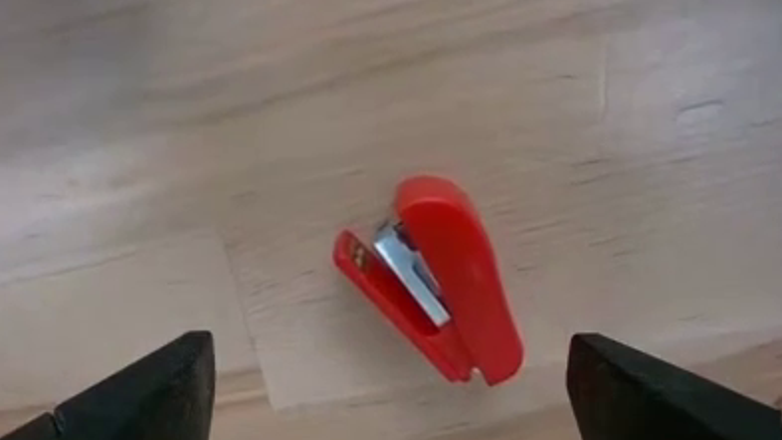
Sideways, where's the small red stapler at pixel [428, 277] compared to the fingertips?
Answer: right 0.8 centimeters
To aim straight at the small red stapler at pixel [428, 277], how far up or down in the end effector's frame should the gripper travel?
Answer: up 1.2 centimeters
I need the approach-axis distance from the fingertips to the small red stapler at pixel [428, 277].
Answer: 1.2 centimeters
